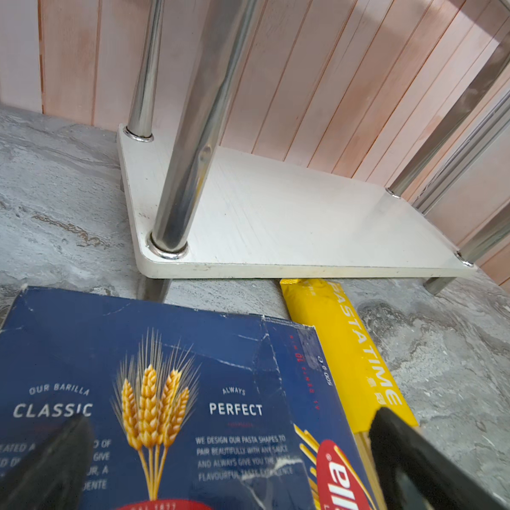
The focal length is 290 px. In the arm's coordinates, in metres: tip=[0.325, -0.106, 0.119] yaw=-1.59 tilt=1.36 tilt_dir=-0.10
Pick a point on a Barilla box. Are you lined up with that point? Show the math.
Barilla box: pixel (205, 395)
Where the gripper would land if lowered vertically: (201, 459)
Gap right in the image ≈ 0.001 m
Gap up in the image ≈ 0.025 m
Image right, in the arm's axes = (cos(yaw), sin(yaw)) = (cos(-1.59), sin(-1.59)) = (-0.019, -1.000)
Image up, in the arm's axes = (-sin(yaw), cos(yaw)) = (1.000, -0.019)
Move = gap right * image right + gap up * image up = 0.001 * (-0.019, -1.000) + 0.025 * (1.000, -0.019) = (0.025, -0.001) m
Goal = tip + move = (0.325, -0.106) + (0.025, -0.001) = (0.350, -0.107) m
Distance to move = sqrt(0.025^2 + (-0.001)^2) = 0.025 m
Lined up (within 0.02 m)? 0.025 >= 0.02, so no
